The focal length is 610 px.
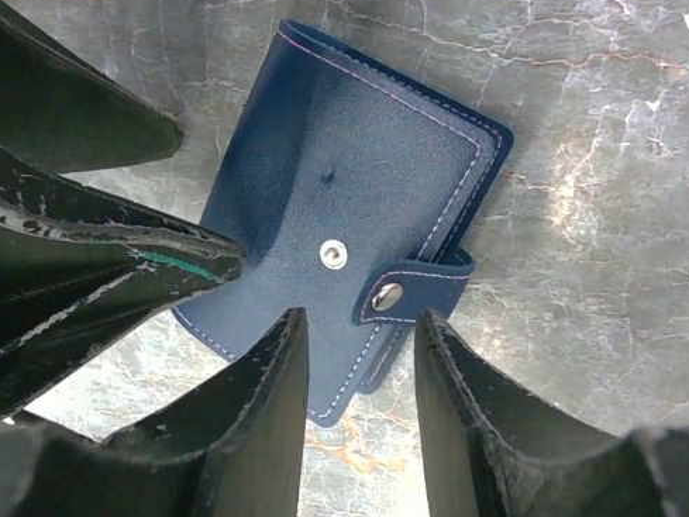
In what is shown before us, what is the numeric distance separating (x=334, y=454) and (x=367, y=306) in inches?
3.51

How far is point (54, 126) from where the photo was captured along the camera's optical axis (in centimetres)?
17.6

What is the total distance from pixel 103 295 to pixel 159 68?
0.090 metres

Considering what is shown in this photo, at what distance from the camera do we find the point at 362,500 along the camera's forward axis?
0.234 metres

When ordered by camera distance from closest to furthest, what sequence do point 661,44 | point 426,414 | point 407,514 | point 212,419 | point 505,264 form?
1. point 212,419
2. point 426,414
3. point 661,44
4. point 505,264
5. point 407,514

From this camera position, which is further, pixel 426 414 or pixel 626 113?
pixel 626 113

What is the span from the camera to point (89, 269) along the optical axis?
142 millimetres

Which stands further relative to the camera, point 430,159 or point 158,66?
point 158,66

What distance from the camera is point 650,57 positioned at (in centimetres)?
16.6

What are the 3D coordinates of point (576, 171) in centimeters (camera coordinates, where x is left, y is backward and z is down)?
(-7.0, -18.0, -2.6)

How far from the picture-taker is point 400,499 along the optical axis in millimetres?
230

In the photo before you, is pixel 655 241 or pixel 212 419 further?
pixel 655 241

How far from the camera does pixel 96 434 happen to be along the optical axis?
0.258 m

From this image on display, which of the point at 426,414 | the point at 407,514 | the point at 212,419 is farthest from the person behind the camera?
the point at 407,514

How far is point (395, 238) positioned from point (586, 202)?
60 millimetres

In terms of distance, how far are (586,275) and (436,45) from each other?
0.085 meters

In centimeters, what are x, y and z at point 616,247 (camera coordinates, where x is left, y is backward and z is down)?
(-8.4, -18.3, -0.3)

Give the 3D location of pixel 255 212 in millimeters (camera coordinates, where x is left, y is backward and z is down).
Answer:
(27, -190, -14)

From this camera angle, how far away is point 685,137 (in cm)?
17.0

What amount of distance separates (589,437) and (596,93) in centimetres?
13.0

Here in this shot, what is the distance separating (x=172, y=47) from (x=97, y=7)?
0.096 feet

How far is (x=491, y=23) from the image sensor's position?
0.572 ft

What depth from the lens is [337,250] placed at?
0.181 metres
